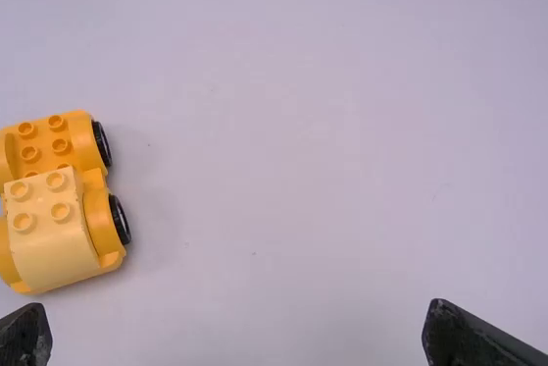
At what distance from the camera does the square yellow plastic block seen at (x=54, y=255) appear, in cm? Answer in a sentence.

The square yellow plastic block seen at (x=54, y=255) sits 16.8cm from the camera.

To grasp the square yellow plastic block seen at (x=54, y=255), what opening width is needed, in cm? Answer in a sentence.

The square yellow plastic block seen at (x=54, y=255) is approximately 3.3cm in width.

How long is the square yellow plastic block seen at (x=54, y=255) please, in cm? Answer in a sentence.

The physical length of the square yellow plastic block seen at (x=54, y=255) comes to roughly 5.2cm.

